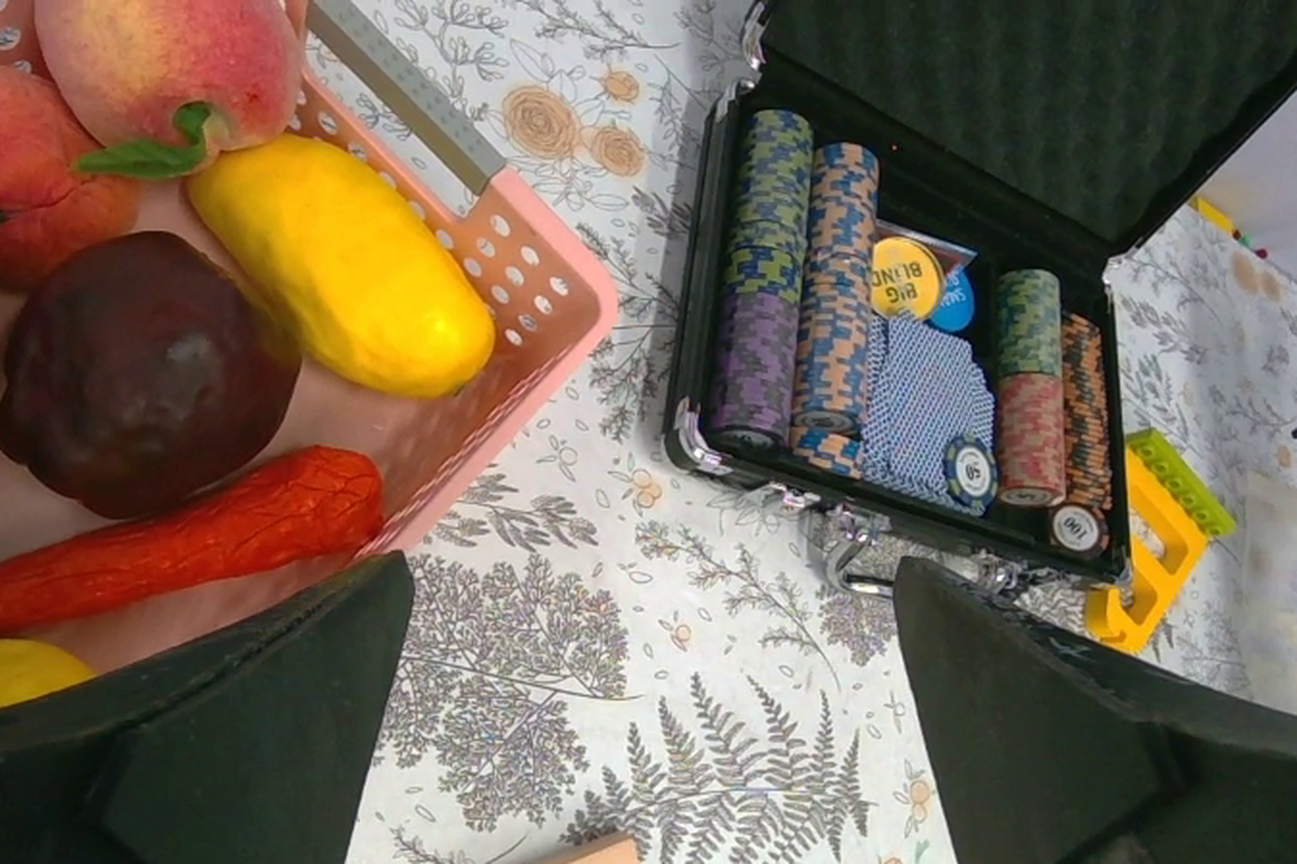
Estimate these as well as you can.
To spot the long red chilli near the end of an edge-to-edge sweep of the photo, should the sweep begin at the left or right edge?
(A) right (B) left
(A)
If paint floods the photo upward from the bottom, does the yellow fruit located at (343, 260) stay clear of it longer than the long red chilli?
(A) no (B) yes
(B)
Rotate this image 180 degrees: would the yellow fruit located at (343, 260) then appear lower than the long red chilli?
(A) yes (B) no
(A)
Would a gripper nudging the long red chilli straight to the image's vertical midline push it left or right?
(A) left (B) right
(B)
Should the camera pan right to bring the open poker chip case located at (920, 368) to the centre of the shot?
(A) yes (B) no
(A)
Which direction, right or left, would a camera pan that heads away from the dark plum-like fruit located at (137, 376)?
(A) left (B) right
(B)
